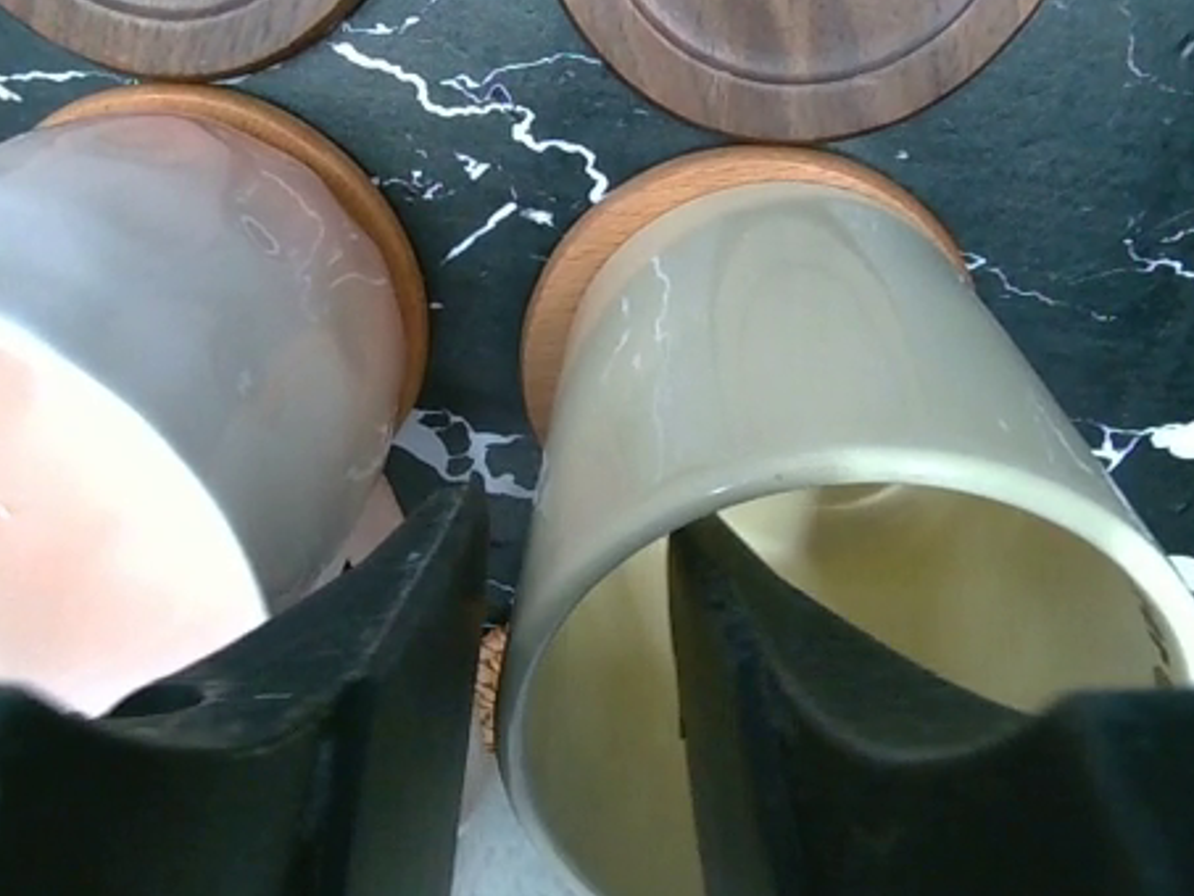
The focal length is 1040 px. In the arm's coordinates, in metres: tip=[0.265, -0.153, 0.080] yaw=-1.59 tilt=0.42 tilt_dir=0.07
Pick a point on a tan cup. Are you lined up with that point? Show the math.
Tan cup: pixel (760, 341)
Going straight down, the gripper lands at: (574, 517)
Gap right in the image: about 0.023 m
Gap up in the image: about 0.032 m
Image right, in the arm's axes = (cos(yaw), sin(yaw)) = (cos(-1.59), sin(-1.59)) = (-0.019, -1.000)
Image up, in the arm's axes = (-sin(yaw), cos(yaw)) = (1.000, -0.019)
Move = gap right * image right + gap up * image up = 0.023 * (-0.019, -1.000) + 0.032 * (1.000, -0.019) = (0.032, -0.024) m
Goal = tip + move = (0.265, -0.153) + (0.032, -0.024) = (0.297, -0.177) m
Distance to move = sqrt(0.032^2 + (-0.024)^2) = 0.040 m
Lined up (within 0.02 m)? 0.040 >= 0.02, so no
